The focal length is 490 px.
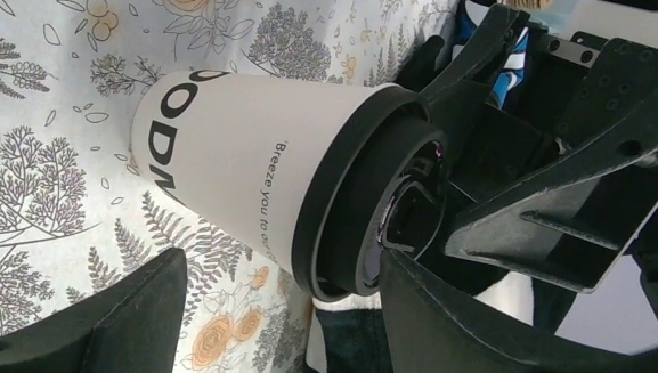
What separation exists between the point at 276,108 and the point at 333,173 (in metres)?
0.041

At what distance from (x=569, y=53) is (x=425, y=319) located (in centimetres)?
20.6

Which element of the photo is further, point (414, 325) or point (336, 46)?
point (336, 46)

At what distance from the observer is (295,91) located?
18.9 centimetres

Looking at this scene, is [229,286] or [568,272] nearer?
[568,272]

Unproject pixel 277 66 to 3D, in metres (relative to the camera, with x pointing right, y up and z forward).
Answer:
(-0.032, 0.074, 0.302)

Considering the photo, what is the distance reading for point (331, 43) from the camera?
13.68 inches

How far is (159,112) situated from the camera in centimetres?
21.2

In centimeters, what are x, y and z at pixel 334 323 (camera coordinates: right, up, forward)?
(0.4, -10.8, 38.6)

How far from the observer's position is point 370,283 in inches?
7.08

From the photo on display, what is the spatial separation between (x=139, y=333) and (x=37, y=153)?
0.409ft

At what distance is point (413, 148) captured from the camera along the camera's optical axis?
0.168 meters

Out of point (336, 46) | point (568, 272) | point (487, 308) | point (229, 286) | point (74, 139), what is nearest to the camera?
point (487, 308)

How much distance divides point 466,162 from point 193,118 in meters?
0.159

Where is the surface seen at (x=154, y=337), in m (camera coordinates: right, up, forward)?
(-0.040, -0.035, 0.110)

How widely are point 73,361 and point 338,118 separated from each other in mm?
118

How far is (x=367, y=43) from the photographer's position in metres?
0.394

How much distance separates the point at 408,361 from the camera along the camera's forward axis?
11.5 cm

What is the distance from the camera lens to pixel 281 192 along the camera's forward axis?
168 millimetres

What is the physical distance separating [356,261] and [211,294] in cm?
18.3

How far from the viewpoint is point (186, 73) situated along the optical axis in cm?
22.9

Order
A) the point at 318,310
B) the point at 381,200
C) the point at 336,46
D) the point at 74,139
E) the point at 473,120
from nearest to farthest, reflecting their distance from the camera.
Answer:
the point at 381,200 → the point at 74,139 → the point at 473,120 → the point at 336,46 → the point at 318,310

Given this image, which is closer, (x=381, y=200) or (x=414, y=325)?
(x=414, y=325)
